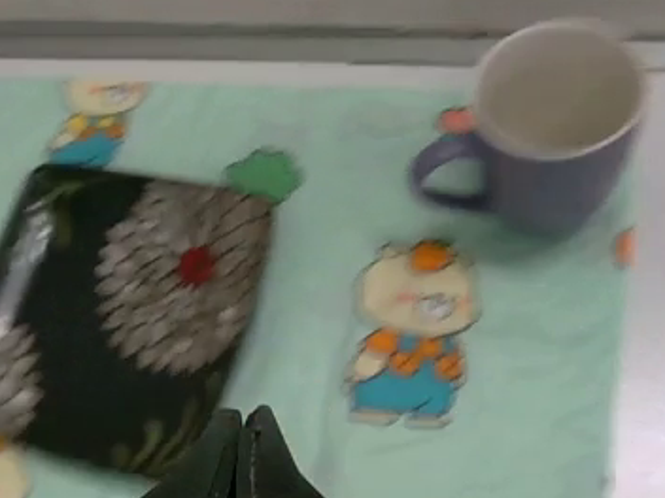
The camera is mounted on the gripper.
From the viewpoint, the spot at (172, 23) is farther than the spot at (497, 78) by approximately 20.0 centimeters.
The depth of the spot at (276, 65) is 54.6 centimeters.
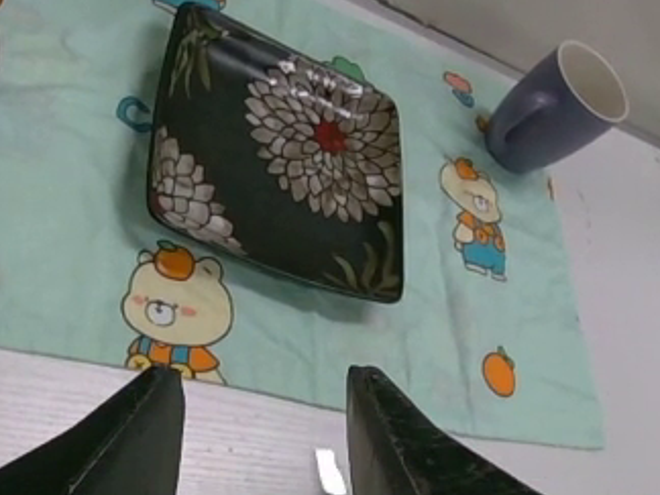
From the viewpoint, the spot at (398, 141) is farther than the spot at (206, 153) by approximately 9.5 centimeters.
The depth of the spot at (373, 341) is 54.6 centimeters.
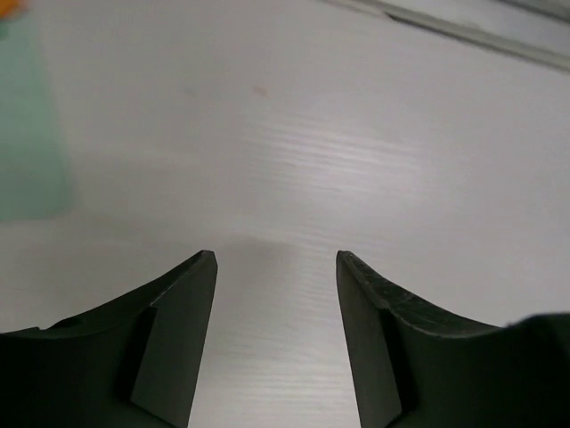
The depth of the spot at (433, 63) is 19.9 centimeters.
